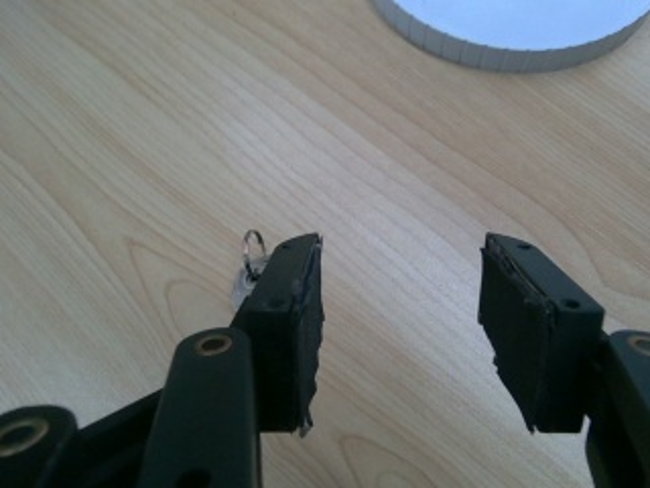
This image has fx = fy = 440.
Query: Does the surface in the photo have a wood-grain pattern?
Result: Yes, the surface has a light wood-grain pattern.
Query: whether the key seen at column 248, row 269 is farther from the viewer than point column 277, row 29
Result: No
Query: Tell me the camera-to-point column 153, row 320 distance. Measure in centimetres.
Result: 19.8 cm
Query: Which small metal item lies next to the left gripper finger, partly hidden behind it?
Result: A key with a ring
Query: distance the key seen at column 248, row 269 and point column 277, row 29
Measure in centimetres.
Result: 13.4 cm
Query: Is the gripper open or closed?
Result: The gripper is open.
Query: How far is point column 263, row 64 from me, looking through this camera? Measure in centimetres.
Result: 23.4 cm
